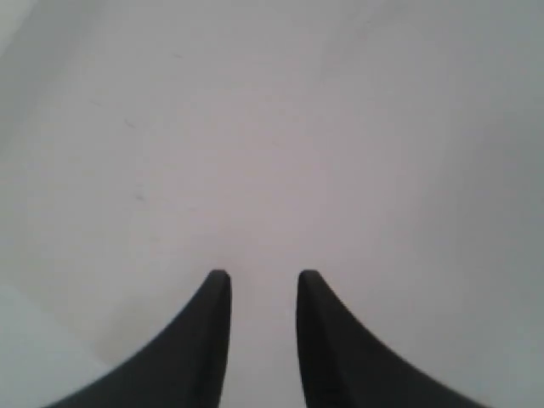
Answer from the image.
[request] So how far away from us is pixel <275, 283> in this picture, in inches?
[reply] 14.7
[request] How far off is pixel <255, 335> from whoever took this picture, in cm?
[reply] 36.9
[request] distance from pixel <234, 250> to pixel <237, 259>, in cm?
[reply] 0.9
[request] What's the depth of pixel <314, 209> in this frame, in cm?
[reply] 38.0
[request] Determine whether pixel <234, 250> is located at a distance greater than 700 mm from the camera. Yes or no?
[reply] No
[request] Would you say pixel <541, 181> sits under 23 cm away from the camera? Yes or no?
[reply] No
